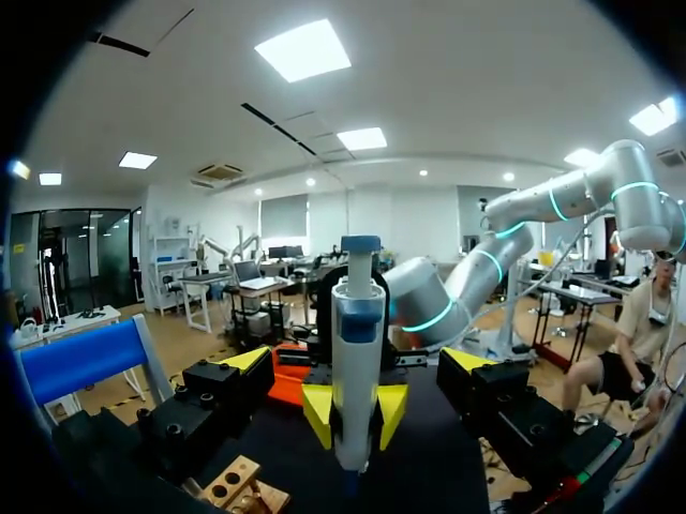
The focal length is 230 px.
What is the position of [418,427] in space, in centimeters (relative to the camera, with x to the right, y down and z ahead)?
(13.2, 32.9, 36.9)

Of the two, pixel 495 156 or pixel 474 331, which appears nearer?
pixel 474 331

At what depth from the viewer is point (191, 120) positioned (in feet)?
5.337

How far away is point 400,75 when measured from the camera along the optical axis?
1425 mm

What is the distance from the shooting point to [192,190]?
3.972 meters

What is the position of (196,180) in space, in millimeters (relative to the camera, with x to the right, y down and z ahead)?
(-3202, -1777, 3573)

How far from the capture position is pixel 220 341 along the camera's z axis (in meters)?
2.380

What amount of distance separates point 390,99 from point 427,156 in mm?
1650

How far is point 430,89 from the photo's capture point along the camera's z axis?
1584 mm

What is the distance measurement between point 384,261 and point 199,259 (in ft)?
9.668

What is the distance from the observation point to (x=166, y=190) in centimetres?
331.1

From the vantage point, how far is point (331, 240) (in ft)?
18.378

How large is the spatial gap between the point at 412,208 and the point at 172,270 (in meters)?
5.369

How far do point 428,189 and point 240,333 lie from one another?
475.4 centimetres

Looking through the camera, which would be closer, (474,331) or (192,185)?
(474,331)

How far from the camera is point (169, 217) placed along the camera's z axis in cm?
339.5

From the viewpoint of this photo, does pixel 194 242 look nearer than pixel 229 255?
No
